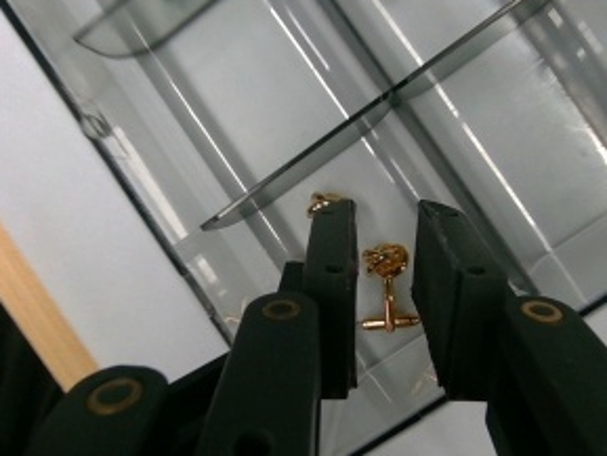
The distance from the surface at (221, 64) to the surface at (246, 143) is 2.5 cm.
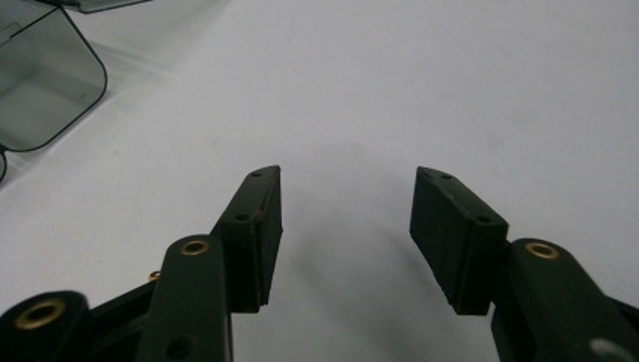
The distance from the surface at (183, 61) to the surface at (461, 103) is 15.2 cm.
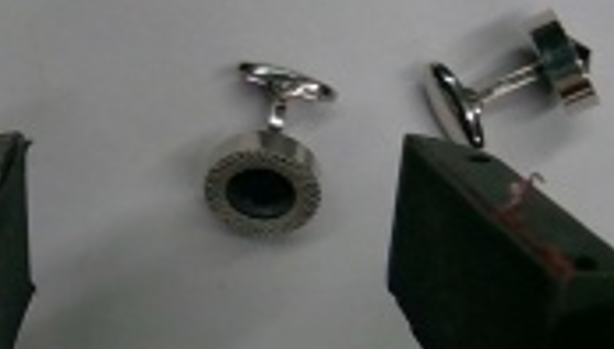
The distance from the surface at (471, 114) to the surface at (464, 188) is 5.4 cm.
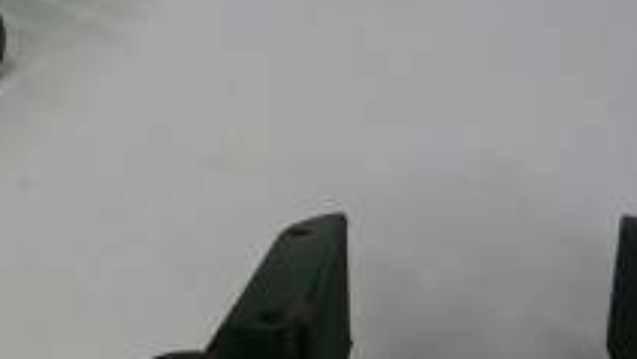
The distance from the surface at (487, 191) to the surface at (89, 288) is 8.5 cm.
